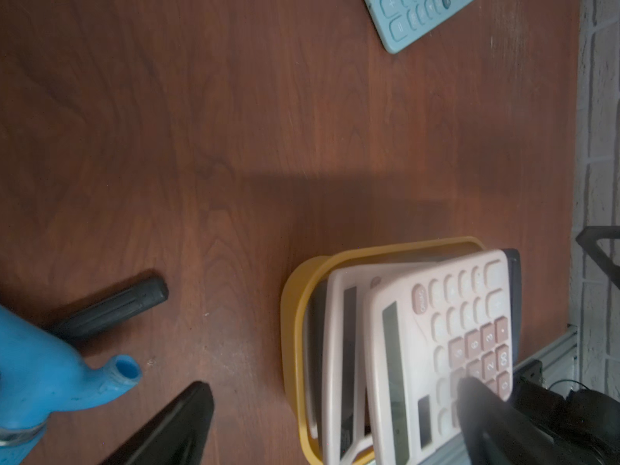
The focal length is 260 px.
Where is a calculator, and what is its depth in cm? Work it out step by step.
Pixel: (436, 323)
Edge pixels: (432, 265), (448, 440)
Span in pixels = √((448 − 432)² + (440 − 265)²) = 176 px
Physical span ≈ 10.7 cm
Depth = focal length × physical span ÷ span in pixels = 260 × 10.7 ÷ 176 = 15.8 cm
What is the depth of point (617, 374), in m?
0.571
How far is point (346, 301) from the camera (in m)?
0.157
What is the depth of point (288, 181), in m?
0.234
